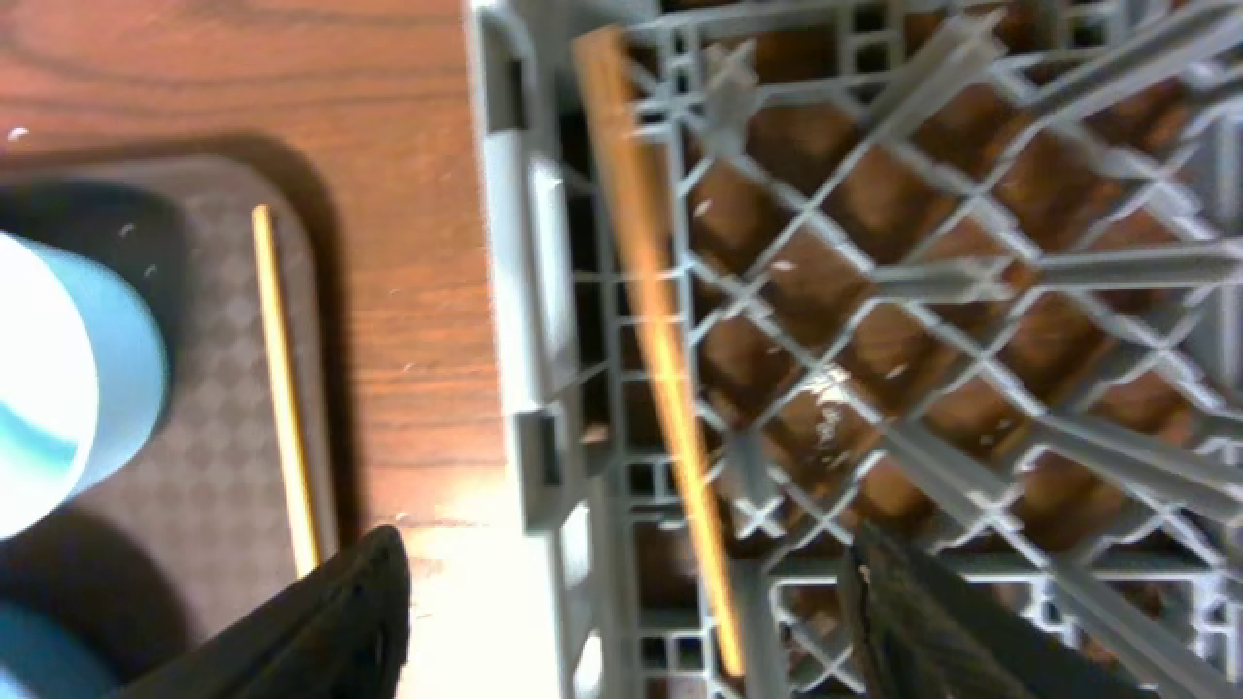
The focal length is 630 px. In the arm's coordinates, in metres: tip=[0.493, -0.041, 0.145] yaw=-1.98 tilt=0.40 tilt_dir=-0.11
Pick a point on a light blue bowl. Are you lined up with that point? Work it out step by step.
Light blue bowl: pixel (67, 375)
Where the gripper would land: (665, 423)
Gap right in the image ≈ -0.265 m
Gap up in the image ≈ 0.014 m
Image right, in the arm's axes = (cos(yaw), sin(yaw)) = (cos(-1.98), sin(-1.98)) = (-0.398, -0.917)
Image up, in the arm's axes = (-sin(yaw), cos(yaw)) = (0.917, -0.398)
Move = gap right × image right + gap up × image up = -0.265 × (-0.398, -0.917) + 0.014 × (0.917, -0.398) = (0.118, 0.237) m
New position = tip + move = (0.493, -0.041) + (0.118, 0.237) = (0.611, 0.196) m
Distance to move = √(0.118² + 0.237²) = 0.265 m
Lined up (within 0.02 m)? 0.265 ≥ 0.02, so no
